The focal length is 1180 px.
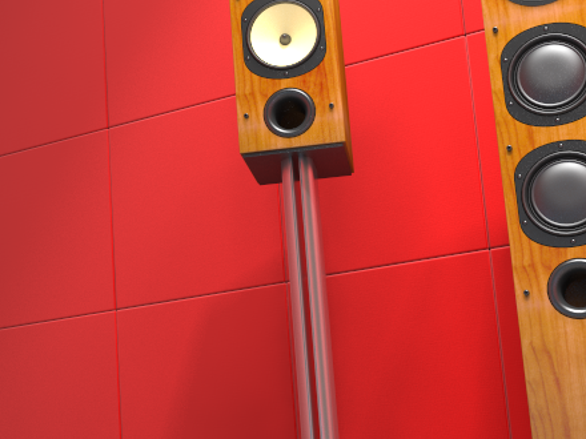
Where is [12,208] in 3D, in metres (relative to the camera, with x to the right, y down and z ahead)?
(-0.79, -0.03, 3.28)

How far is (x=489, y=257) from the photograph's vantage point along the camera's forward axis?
2.63 meters

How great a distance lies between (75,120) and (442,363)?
1.25 m

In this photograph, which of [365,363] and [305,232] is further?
[365,363]

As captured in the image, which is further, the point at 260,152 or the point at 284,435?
the point at 284,435

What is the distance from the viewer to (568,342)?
1958 mm

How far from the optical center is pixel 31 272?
10.5ft

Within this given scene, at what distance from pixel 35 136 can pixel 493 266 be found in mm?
1379

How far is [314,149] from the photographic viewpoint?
7.44ft

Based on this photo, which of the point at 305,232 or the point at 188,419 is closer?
the point at 305,232

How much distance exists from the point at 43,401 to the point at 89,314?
0.27 meters

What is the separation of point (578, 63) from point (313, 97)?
500 millimetres

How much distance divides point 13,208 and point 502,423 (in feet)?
4.93

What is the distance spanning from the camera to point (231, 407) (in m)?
2.85

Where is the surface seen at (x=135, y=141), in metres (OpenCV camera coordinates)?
(-0.42, -0.21, 3.12)

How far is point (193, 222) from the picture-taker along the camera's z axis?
2.99m

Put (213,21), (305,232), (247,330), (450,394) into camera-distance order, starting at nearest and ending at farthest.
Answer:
1. (305,232)
2. (450,394)
3. (247,330)
4. (213,21)

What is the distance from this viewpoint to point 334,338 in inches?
109

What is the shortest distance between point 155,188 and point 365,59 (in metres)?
0.65

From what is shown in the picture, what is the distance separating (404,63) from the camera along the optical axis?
2.80 meters

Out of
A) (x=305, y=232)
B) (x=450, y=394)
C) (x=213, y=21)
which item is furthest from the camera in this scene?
(x=213, y=21)

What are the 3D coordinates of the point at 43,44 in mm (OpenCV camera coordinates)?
(-711, -500, 3331)

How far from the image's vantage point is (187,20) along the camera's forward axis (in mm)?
3114
